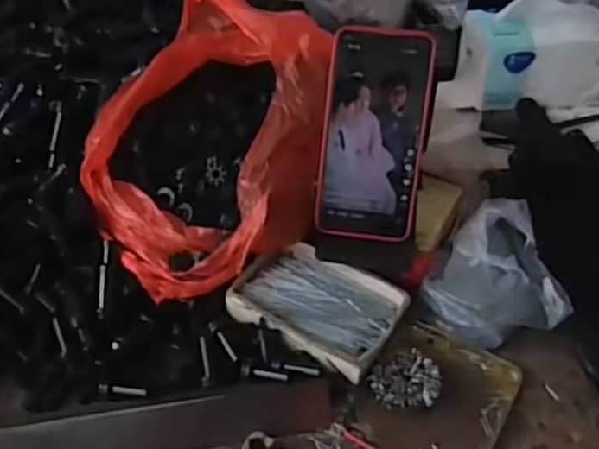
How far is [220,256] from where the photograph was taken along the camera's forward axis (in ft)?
1.789

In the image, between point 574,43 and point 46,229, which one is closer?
point 46,229

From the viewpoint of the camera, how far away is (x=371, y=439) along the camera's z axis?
1.658 feet

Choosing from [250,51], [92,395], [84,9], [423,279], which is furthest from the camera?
[84,9]

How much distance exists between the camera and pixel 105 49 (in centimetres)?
65.9

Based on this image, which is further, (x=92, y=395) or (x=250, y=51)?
(x=250, y=51)

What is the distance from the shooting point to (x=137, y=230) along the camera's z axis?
567mm

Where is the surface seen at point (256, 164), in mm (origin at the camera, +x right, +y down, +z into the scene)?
(-35, -49, 559)

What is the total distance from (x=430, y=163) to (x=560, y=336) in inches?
8.44

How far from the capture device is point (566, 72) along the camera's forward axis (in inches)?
27.73

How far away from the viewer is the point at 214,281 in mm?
548

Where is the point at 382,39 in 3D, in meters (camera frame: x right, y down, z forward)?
(0.062, -0.140, 0.525)

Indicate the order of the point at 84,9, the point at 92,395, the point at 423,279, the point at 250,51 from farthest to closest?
the point at 84,9 > the point at 250,51 > the point at 423,279 > the point at 92,395

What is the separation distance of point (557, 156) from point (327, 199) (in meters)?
0.266

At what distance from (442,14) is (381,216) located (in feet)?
1.043

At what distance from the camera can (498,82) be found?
0.715 meters

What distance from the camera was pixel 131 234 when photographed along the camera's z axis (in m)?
0.571

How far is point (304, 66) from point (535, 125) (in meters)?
0.278

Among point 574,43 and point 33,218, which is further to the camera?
point 574,43

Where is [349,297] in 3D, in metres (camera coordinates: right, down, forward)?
(0.041, 0.060, 0.566)

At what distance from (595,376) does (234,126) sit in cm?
35.1

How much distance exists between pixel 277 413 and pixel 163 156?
0.247 m

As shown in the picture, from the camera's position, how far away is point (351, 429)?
1.673 feet
